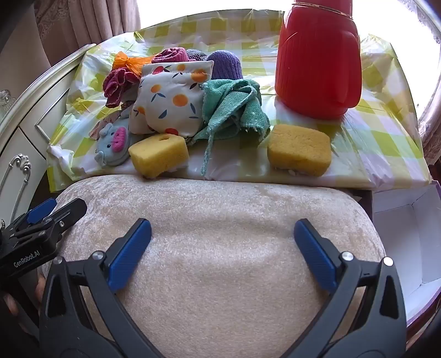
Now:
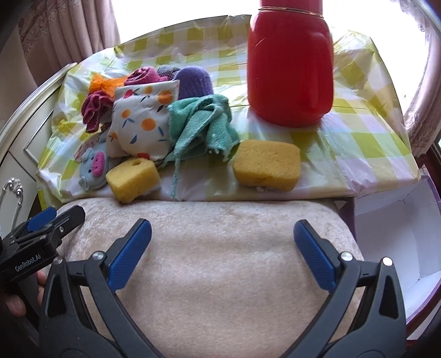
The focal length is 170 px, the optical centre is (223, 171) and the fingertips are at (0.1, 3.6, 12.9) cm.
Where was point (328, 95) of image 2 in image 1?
[355, 91]
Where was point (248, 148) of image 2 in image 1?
[281, 132]
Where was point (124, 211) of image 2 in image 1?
[147, 188]
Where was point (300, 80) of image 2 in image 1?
[329, 74]
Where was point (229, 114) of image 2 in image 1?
[260, 99]
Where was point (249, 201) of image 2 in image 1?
[280, 184]
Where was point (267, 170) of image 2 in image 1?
[302, 153]
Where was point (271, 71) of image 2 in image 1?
[303, 62]
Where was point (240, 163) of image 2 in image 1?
[275, 144]
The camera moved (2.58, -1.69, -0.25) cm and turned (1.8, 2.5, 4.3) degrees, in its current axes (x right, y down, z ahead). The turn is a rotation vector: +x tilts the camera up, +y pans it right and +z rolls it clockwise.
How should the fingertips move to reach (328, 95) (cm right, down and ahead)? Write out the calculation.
Match in image 1: (355, 91)
Lens distortion: too large to triangulate
Depth ≈ 14.3 cm
Right of the camera ≈ 11.3 cm
Down from the camera ≈ -8.1 cm
From the fingertips = (right, down, depth) - fingertips = (11.3, -8.1, 14.3) - (0.1, 3.6, 12.9) = (11.2, -11.7, 1.4) cm
Would the fingertips close on that exact spot? no
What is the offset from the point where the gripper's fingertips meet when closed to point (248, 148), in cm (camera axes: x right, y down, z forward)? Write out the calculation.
Match in image 1: (281, 132)
Lens distortion: too large to triangulate
Depth ≈ 17.6 cm
Right of the camera = (x - centre x) * depth / focal length = (248 - 223) * 17.6 / 170 = 2.6 cm
Down from the camera = (y - centre y) * depth / focal length = (148 - 171) * 17.6 / 170 = -2.4 cm
From the fingertips = (right, down, depth) - fingertips = (2.6, -2.4, 17.6) - (0.1, 3.6, 12.9) = (2.5, -6.0, 4.7) cm
Would the fingertips close on that exact spot? no
